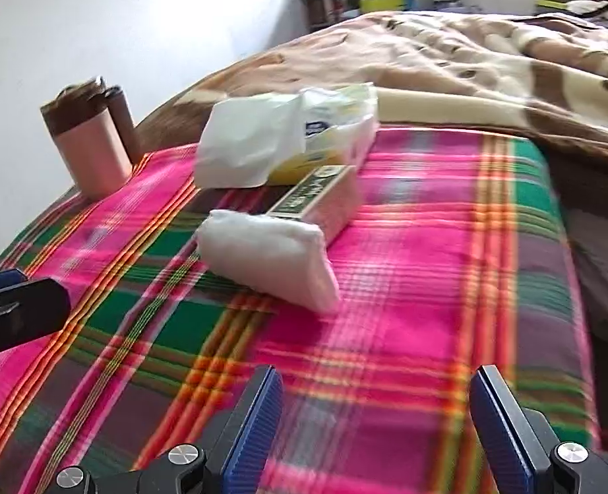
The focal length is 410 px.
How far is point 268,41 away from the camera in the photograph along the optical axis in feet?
6.517

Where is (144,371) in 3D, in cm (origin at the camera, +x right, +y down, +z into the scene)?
(-9.2, 6.7, 20.9)

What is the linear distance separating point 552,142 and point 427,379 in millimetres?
293

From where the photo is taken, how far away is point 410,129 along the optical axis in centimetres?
35.6

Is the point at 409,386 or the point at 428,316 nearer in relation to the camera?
the point at 409,386

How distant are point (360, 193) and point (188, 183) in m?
0.196

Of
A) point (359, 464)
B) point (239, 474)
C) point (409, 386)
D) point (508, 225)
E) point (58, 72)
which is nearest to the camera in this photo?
point (239, 474)

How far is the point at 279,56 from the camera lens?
0.881 metres

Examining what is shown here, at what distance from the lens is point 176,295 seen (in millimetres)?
254

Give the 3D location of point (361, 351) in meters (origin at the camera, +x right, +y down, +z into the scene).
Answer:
(0.026, 0.048, 0.183)

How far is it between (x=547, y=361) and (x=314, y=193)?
0.160 m

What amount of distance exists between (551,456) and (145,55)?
1699 mm

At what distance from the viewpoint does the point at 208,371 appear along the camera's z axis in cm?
19.8

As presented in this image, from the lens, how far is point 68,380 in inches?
8.57

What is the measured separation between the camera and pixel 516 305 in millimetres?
179

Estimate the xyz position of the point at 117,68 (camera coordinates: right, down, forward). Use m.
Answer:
(-0.718, -0.663, 1.303)

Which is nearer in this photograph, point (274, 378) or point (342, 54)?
point (274, 378)

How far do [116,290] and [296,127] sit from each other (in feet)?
0.588

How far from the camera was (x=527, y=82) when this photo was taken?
0.578 metres

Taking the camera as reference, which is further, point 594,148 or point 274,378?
point 594,148

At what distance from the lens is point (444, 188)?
0.273m

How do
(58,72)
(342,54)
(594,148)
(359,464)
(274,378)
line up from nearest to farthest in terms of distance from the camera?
(274,378)
(359,464)
(594,148)
(342,54)
(58,72)

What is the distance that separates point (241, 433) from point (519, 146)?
1.051 feet
